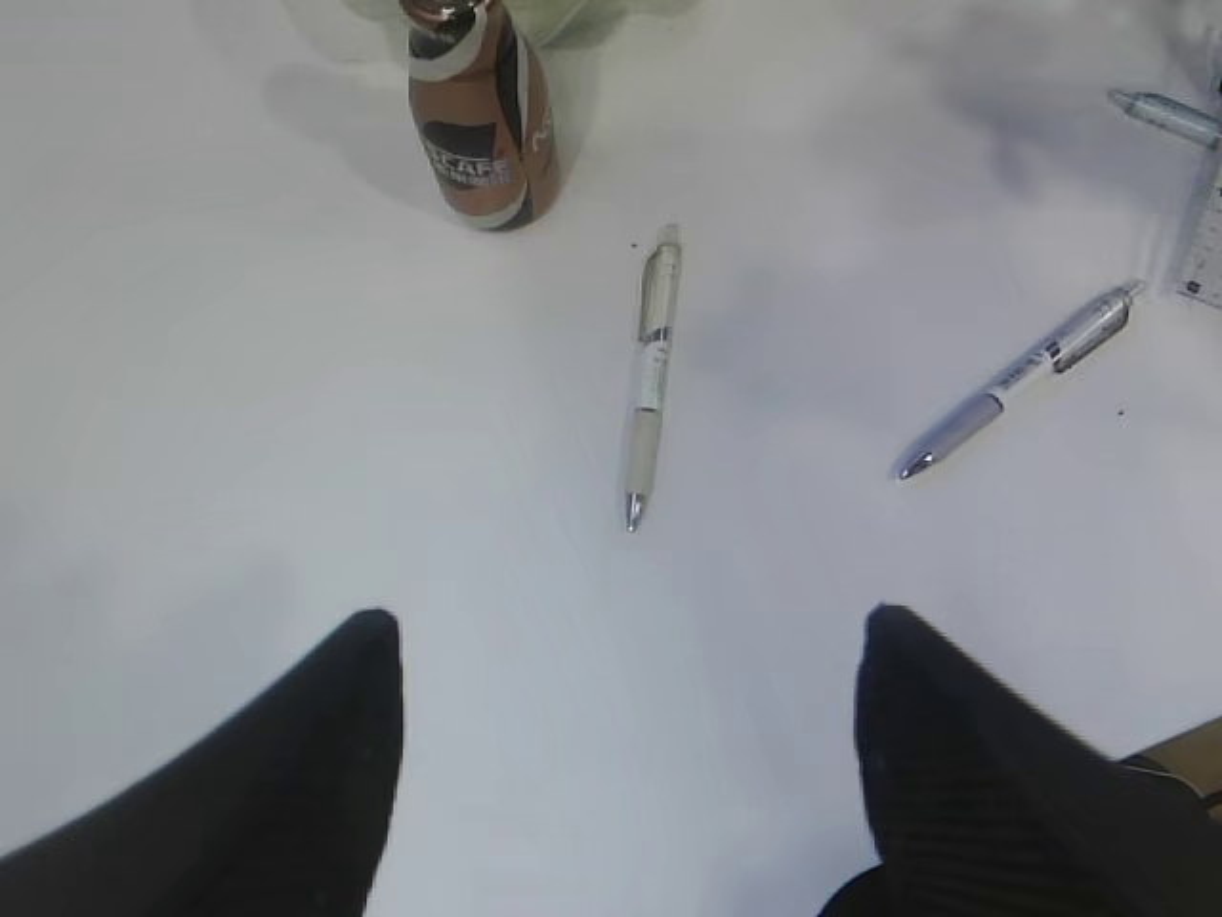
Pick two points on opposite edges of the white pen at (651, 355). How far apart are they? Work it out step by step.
Physical size ≈ 14.9 cm
Endpoints: (631, 532), (666, 226)
Size in pixels = √((666 − 631)² + (532 − 226)²) = 308 px
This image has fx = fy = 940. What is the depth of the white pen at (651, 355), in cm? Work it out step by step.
Distance = focal length × physical size / size in pixels = 940 × 14.9 / 308 = 45.5 cm
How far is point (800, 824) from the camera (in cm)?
37.5
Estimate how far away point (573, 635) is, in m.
0.397
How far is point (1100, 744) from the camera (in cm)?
38.1
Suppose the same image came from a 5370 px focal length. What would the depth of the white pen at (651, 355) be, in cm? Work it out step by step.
Distance = focal length × physical size / size in pixels = 5370 × 14.9 / 308 = 259.8 cm
